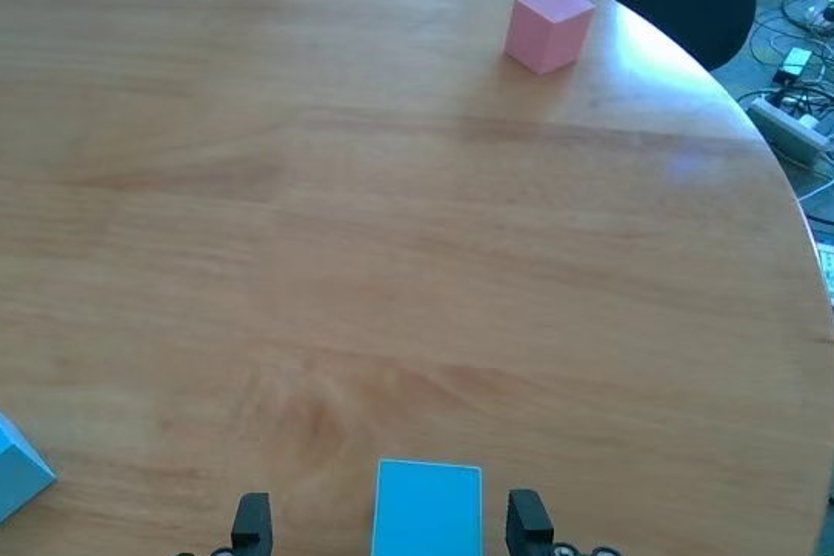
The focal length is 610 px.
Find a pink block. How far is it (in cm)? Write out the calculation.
Pixel: (551, 16)
Edges: (511, 15), (583, 39)
Apparent span = sqrt((583 - 511)^2 + (39 - 15)^2) = 76 px
Real span ≈ 4.1 cm
Depth = focal length * real span / apparent span = 610 * 4.1 / 76 = 32.9 cm
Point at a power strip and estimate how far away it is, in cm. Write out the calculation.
Pixel: (780, 128)
Edges: (746, 109), (818, 154)
Apparent span = sqrt((818 - 746)^2 + (154 - 109)^2) = 85 px
Real span ≈ 18.5 cm
Depth = focal length * real span / apparent span = 610 * 18.5 / 85 = 132.8 cm
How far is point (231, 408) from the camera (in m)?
0.22
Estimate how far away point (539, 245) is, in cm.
26.4
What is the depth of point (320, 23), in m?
0.36
